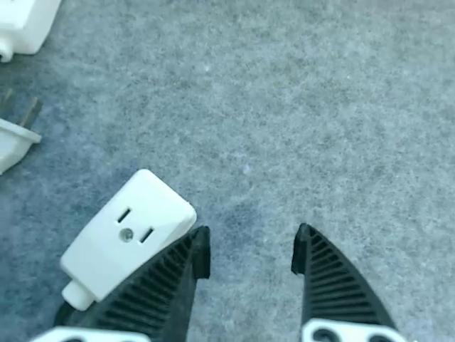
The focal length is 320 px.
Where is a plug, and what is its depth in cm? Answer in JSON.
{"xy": [146, 216], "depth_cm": 12.5}
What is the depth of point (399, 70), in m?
0.181
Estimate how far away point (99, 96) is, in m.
0.157
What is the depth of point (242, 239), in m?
0.144
